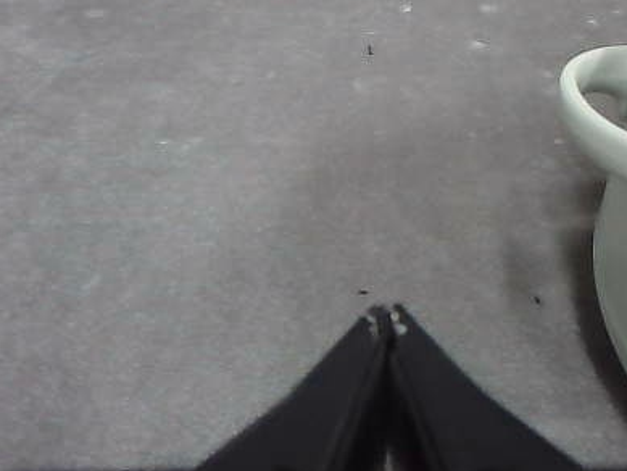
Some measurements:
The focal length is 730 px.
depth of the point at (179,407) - 27.1 cm.
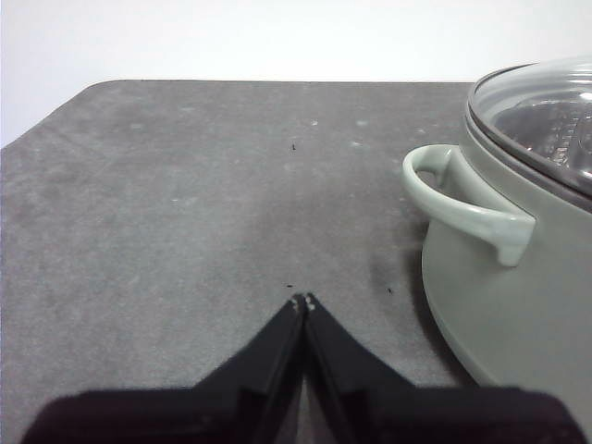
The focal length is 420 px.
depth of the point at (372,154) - 49.3 cm.
